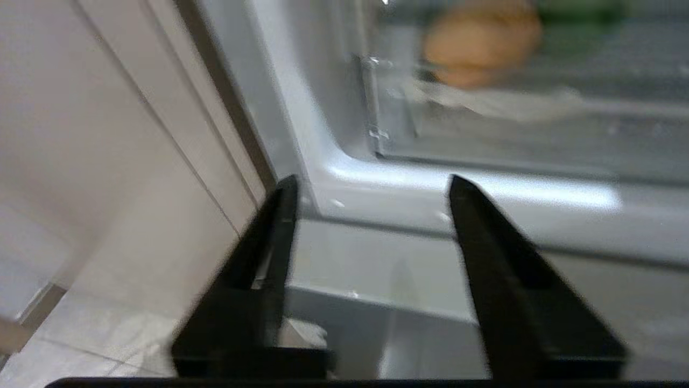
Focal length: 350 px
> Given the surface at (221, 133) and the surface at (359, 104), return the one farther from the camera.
That would be the surface at (221, 133).
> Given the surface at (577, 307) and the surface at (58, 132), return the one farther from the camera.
That would be the surface at (58, 132).
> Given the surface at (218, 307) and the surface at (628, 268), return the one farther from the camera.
That would be the surface at (628, 268).
